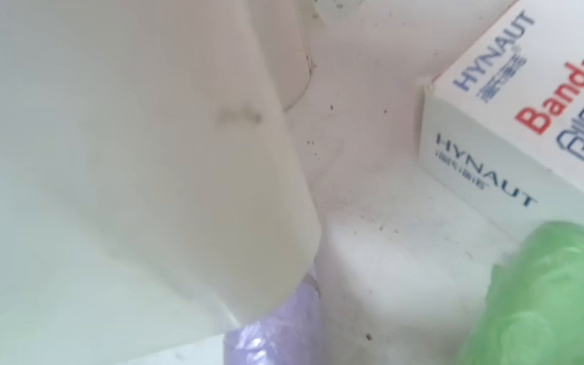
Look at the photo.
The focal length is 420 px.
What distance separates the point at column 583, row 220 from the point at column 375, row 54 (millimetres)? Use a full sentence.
Between the point at column 583, row 220 and the point at column 375, row 54, the distance is 125 millimetres.
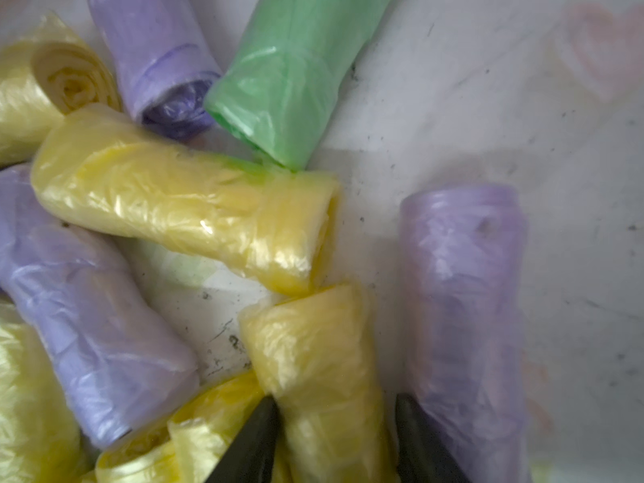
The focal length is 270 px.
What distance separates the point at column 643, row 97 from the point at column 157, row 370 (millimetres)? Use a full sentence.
Between the point at column 643, row 97 and the point at column 157, row 370, the distance is 196 millimetres.
